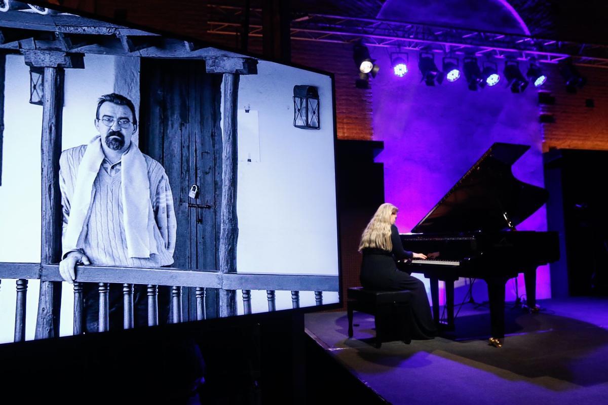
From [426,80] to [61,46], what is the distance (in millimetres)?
5967

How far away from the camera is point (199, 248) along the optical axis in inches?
88.0

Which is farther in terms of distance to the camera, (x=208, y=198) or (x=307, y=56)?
(x=307, y=56)

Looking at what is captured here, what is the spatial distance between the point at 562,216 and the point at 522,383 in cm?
519

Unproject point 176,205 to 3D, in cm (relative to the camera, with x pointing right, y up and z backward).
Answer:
(-65, -1, -218)

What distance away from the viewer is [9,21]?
182 cm

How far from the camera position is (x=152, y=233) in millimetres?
2107

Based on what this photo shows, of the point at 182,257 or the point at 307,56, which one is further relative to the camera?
the point at 307,56

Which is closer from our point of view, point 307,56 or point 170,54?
point 170,54

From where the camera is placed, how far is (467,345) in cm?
398

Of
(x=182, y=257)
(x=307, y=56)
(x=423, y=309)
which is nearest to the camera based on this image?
(x=182, y=257)

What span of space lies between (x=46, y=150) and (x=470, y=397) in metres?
2.74

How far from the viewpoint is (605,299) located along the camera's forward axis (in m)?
6.57

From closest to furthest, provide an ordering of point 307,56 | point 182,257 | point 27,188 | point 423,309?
point 27,188
point 182,257
point 423,309
point 307,56

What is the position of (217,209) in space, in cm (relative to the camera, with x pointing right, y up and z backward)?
(-46, -4, -229)

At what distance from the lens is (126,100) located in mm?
2066

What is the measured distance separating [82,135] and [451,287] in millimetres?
3780

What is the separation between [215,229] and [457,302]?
5479 millimetres

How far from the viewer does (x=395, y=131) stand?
6887 millimetres

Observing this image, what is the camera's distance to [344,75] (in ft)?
22.4

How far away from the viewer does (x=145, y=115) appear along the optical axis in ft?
7.02

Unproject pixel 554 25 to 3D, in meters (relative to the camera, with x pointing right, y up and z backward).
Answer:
(4.38, 3.10, -7.46)

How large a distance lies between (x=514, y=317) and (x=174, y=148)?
484 cm
